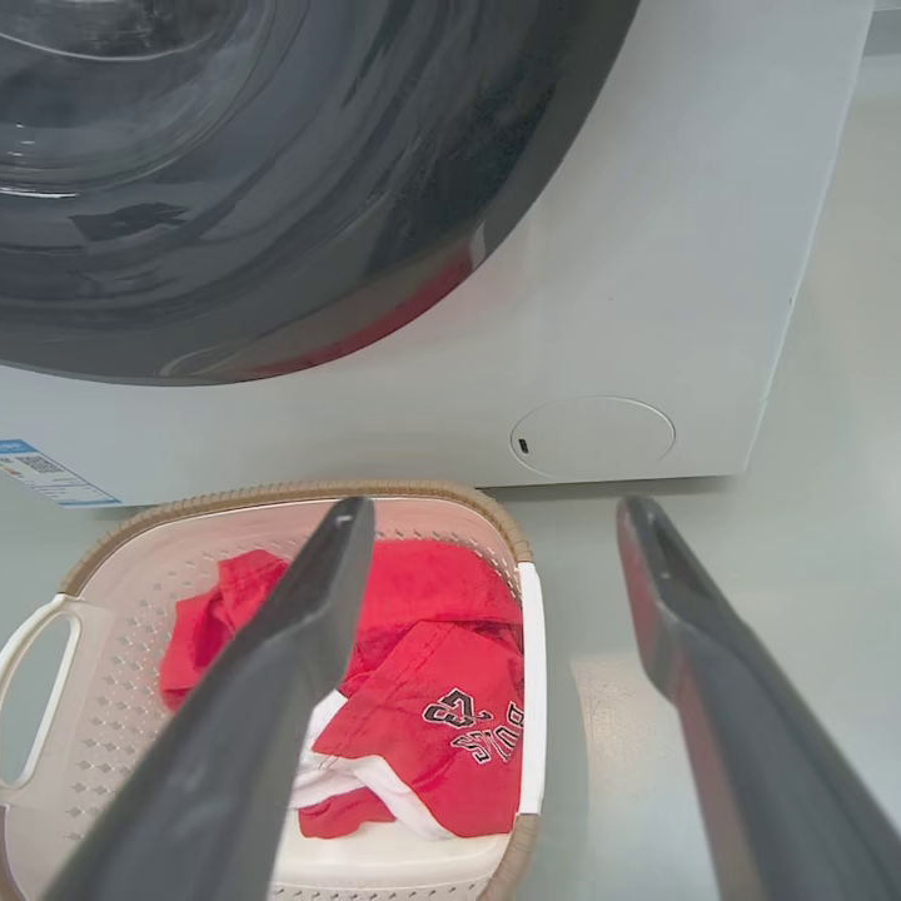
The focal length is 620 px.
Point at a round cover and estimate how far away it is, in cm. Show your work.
Position in the image: (593, 434)
Opposite edges: (511, 439), (675, 439)
Apparent span = 675 - 511 = 164 px
Real span: about 11.7 cm
Distance from the camera = focal length * real span / apparent span = 620 * 11.7 / 164 = 44.2 cm
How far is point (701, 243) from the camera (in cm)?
30.1
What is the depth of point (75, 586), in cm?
36.6
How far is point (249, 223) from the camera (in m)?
0.267
